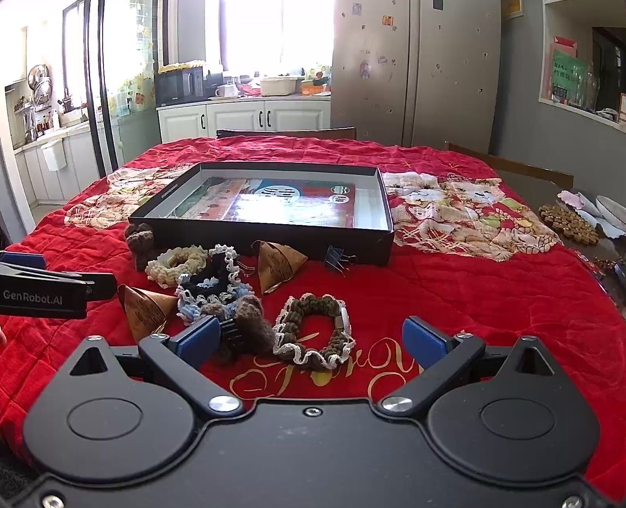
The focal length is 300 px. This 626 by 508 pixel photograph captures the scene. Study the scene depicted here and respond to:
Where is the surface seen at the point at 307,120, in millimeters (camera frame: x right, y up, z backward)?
(-36, 866, -1783)

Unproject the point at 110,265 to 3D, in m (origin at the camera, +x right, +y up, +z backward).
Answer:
(-0.245, -0.016, -0.298)

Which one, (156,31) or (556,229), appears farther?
(156,31)

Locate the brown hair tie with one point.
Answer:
[314,334]

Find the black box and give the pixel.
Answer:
[274,238]

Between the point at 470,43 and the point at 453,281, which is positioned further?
the point at 470,43

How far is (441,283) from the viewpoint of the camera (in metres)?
0.281

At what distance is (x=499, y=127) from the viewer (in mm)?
1293

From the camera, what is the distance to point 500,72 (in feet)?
3.808

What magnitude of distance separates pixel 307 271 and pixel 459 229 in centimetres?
22.4

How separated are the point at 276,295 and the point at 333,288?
0.054m

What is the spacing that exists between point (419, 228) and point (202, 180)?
1.207 feet

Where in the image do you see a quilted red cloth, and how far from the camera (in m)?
(453, 282), 0.281 m

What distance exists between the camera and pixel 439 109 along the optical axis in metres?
1.305

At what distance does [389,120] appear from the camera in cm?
139.1

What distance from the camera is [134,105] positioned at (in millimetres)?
1751

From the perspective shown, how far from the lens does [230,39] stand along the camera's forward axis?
189.1 centimetres

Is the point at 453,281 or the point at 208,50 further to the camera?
the point at 208,50

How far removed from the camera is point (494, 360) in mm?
76

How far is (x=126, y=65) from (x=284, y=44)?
124.7 cm
